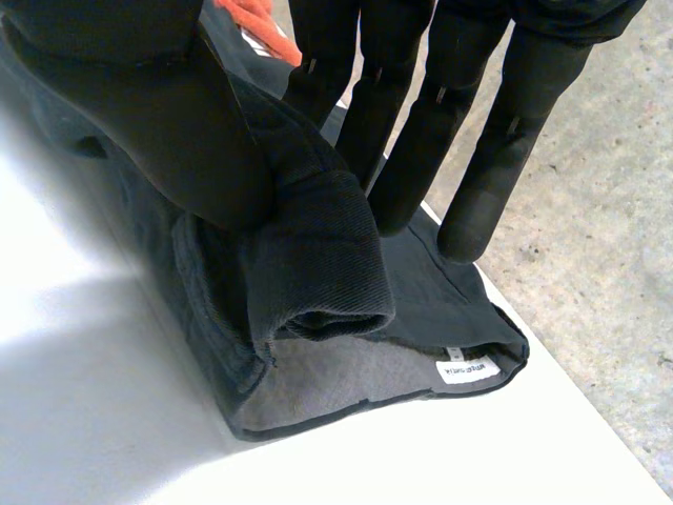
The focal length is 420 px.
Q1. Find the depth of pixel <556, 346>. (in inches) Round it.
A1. 23 inches

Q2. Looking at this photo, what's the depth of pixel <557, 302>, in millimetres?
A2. 578 millimetres

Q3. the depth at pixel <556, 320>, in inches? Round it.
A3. 23 inches

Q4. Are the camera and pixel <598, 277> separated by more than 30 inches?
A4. No

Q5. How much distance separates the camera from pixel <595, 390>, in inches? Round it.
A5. 22 inches

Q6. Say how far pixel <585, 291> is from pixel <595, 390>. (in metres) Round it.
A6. 0.14 metres

